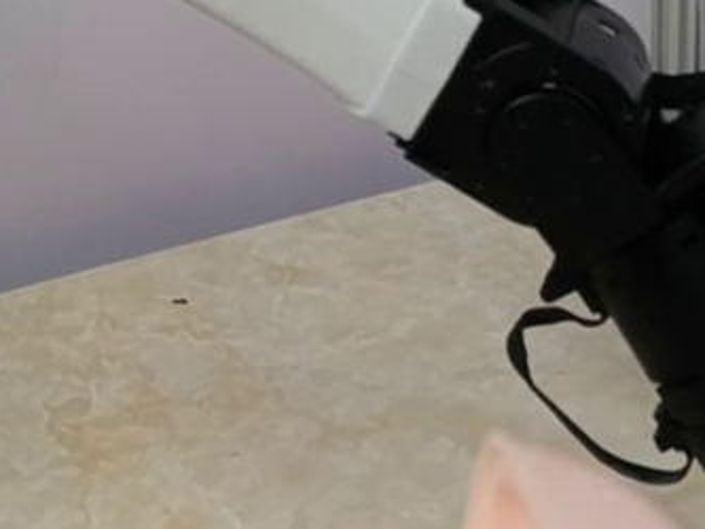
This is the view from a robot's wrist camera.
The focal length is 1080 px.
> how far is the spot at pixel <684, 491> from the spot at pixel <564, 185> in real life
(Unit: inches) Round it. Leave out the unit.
10
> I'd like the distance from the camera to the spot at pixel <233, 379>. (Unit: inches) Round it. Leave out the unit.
25
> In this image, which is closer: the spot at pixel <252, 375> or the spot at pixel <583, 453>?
spot at pixel <583, 453>
